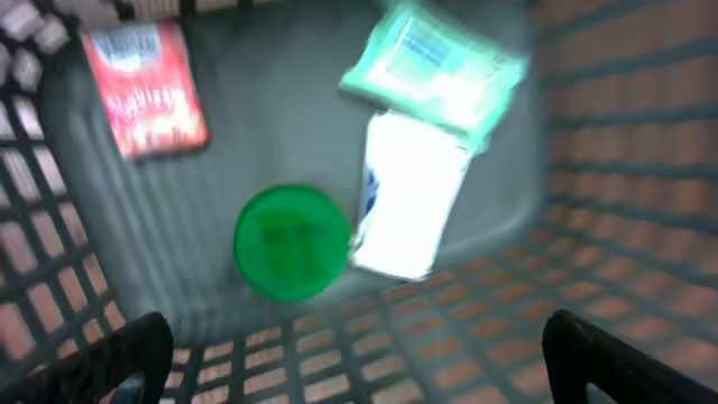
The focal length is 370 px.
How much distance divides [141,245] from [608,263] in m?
0.337

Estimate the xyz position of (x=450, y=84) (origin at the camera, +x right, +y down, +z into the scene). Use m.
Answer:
(0.072, -0.093, 0.287)

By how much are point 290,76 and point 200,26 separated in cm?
6.7

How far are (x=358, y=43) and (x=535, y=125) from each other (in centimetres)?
17.0

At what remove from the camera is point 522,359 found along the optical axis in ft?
0.684

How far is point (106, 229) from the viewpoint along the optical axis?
252mm

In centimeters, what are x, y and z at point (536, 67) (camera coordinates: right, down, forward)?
(14.8, -11.3, 30.2)

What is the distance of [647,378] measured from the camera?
6.3cm

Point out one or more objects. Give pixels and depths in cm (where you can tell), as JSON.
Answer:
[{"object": "pale green pouch", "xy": [431, 62], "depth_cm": 28.0}, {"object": "white pack", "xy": [410, 202], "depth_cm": 29.1}, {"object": "red packet", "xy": [146, 90], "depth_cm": 22.8}, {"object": "green round lid", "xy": [292, 241]}]

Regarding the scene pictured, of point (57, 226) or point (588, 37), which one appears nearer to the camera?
point (57, 226)

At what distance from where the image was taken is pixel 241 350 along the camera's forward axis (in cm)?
26.3

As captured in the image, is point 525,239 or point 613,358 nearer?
point 613,358

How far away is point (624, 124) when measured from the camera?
0.252m

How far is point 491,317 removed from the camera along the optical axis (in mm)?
248

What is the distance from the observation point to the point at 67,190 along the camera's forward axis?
0.772ft

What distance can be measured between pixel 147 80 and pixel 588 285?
0.324 meters

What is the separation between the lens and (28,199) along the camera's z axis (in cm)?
20.4

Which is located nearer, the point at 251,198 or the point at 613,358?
the point at 613,358
